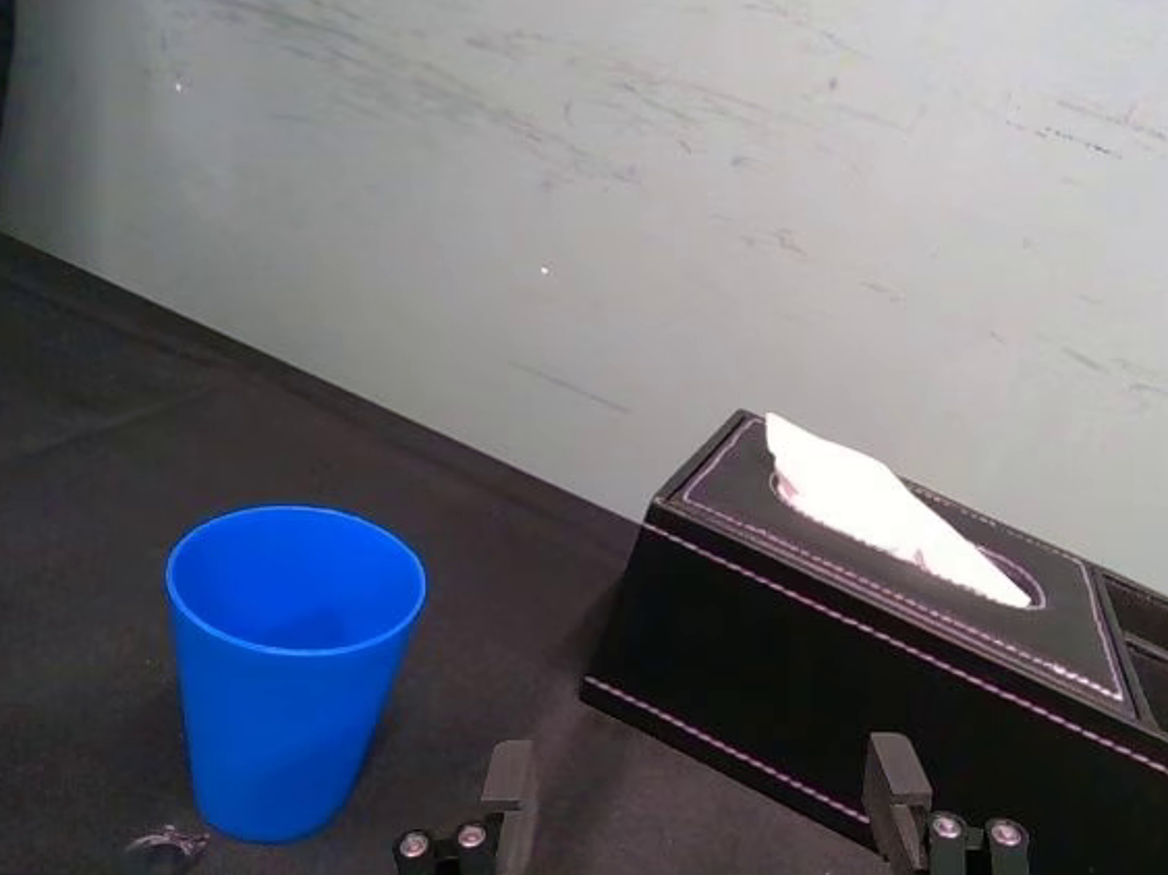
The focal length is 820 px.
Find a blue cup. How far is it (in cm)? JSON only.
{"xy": [293, 668], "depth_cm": 19.0}
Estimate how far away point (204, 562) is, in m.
0.218
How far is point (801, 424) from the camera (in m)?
0.667
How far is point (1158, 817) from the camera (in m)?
0.259
